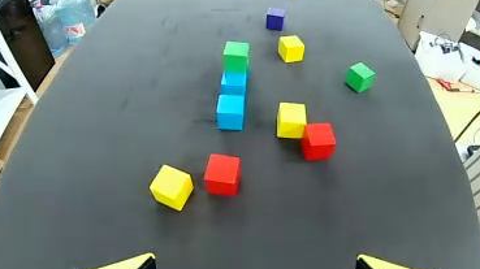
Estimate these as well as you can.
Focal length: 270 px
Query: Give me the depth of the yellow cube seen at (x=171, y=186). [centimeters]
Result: 25.5 centimeters.
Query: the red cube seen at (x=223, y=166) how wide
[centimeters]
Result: 3.2 centimeters.
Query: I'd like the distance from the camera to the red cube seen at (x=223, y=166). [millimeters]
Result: 270 millimeters.
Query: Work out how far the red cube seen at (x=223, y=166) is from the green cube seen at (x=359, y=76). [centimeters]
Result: 24.2 centimeters.
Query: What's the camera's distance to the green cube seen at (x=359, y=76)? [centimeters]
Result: 36.4 centimeters.
